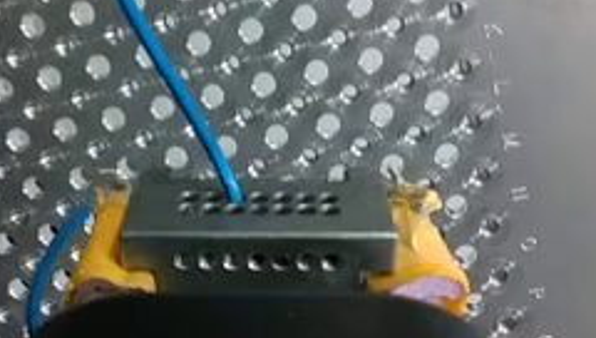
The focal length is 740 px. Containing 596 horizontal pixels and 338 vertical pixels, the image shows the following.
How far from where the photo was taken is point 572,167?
27.7 cm

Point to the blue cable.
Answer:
(142, 28)

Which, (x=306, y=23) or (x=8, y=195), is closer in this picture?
(x=306, y=23)

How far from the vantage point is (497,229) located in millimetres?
285

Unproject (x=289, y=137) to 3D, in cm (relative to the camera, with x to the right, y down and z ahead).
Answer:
(-0.3, -1.2, 28.1)

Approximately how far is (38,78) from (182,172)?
0.216ft

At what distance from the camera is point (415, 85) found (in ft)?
0.895

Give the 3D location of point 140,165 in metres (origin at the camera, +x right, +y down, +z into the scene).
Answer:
(-0.062, -0.001, 0.288)

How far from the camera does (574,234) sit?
0.283 meters

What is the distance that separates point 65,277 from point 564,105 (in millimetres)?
205

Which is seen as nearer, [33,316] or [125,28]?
[125,28]

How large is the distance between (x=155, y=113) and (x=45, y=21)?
0.173ft

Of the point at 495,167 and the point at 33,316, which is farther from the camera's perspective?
the point at 33,316

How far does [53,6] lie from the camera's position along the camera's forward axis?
0.896 feet

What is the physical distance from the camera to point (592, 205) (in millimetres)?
280

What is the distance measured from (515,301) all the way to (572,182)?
5.1 cm

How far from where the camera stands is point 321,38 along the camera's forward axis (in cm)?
27.1

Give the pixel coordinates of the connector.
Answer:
(254,222)

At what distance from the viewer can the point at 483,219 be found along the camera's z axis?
0.284m
